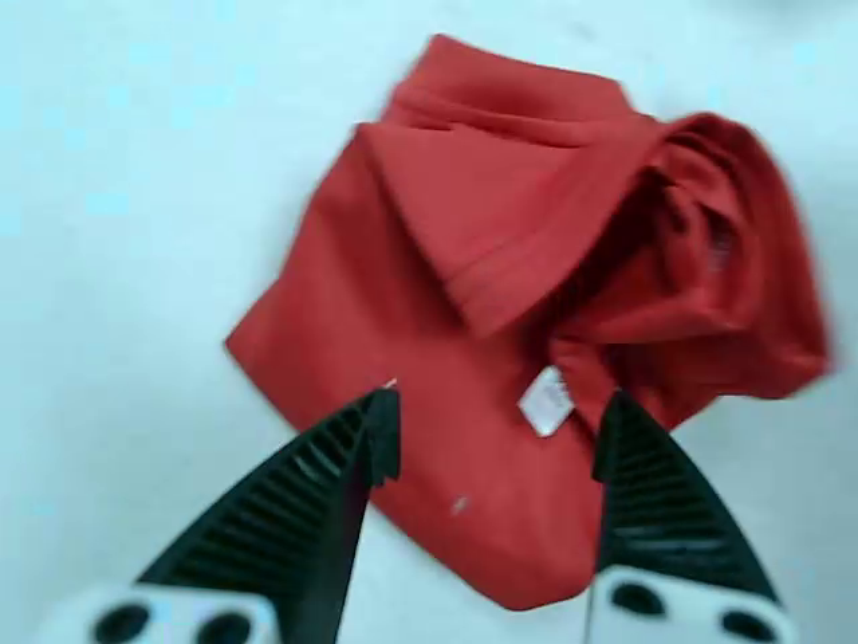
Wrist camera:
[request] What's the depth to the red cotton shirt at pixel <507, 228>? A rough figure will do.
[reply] Approx. 20cm.
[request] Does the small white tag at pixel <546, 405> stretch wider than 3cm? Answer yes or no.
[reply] No.
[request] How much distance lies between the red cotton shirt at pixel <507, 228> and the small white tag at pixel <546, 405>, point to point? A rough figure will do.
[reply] Approx. 6cm.
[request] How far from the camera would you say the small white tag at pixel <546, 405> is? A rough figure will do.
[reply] Approx. 21cm.
